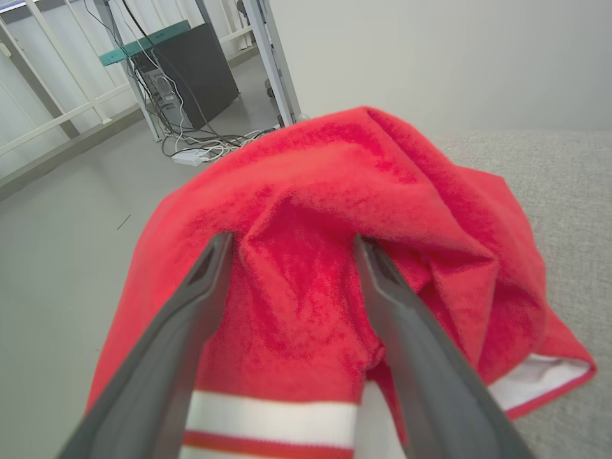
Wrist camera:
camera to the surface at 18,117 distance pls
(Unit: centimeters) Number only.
165.4
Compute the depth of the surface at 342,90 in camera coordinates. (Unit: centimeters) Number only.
71.4
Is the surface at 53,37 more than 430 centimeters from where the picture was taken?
Nope.
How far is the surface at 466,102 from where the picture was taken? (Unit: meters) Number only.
0.557
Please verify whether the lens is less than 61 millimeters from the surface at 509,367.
Nope.
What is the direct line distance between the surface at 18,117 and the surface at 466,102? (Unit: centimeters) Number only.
223.0
